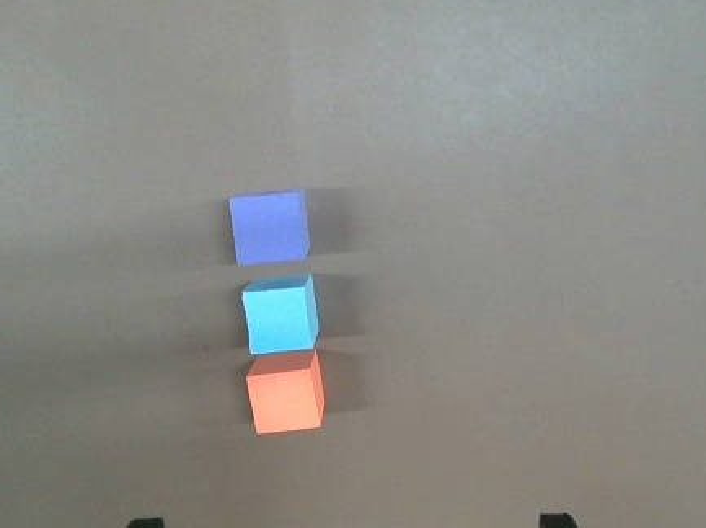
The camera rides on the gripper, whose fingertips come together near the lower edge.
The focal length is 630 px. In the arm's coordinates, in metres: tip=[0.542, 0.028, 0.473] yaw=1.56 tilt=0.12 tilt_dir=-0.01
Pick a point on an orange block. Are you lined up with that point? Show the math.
Orange block: at (284, 382)
Spot straight below the gripper: (379, 243)
Offset right in the picture ~ -0.091 m
Offset up in the picture ~ -0.121 m
Picture right, in the arm's axes = (cos(yaw), sin(yaw)) = (cos(1.56), sin(1.56)) = (0.011, 1.000)
Picture up, in the arm's axes = (-sin(yaw), cos(yaw)) = (-1.000, 0.011)
Move = offset right * picture right + offset up * picture up = -0.091 * (0.011, 1.000) + (-0.121) * (-1.000, 0.011) = (0.120, -0.092) m
Target = tip + move = (0.542, 0.028) + (0.120, -0.092) = (0.662, -0.064) m
Distance to move = sqrt(0.120**2 + (-0.092)**2) = 0.151 m
Lined up (within 0.02 m)? 0.151 >= 0.02, so no
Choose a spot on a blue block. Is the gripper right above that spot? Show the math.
Blue block: at (269, 220)
Spot straight below the gripper: (379, 243)
Offset right in the picture ~ -0.094 m
Offset up in the picture ~ 0.032 m
Picture right, in the arm's axes = (cos(yaw), sin(yaw)) = (cos(1.56), sin(1.56)) = (0.011, 1.000)
Picture up, in the arm's axes = (-sin(yaw), cos(yaw)) = (-1.000, 0.011)
Move = offset right * picture right + offset up * picture up = -0.094 * (0.011, 1.000) + 0.032 * (-1.000, 0.011) = (-0.033, -0.094) m
Target = tip + move = (0.542, 0.028) + (-0.033, -0.094) = (0.509, -0.066) m
Distance to move = sqrt((-0.033)**2 + (-0.094)**2) = 0.100 m
Lined up (within 0.02 m)? 0.100 >= 0.02, so no
